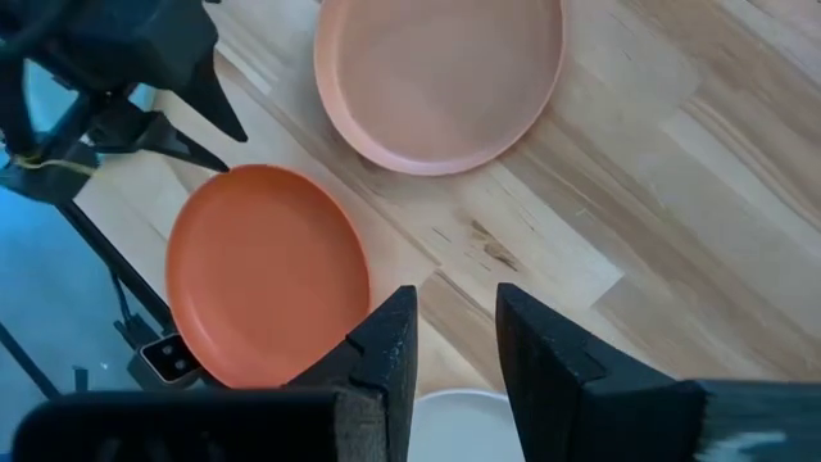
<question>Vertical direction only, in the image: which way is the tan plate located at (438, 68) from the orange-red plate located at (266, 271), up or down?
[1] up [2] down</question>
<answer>[1]</answer>
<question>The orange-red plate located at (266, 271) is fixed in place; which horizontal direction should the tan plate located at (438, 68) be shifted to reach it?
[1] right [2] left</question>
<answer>[2]</answer>
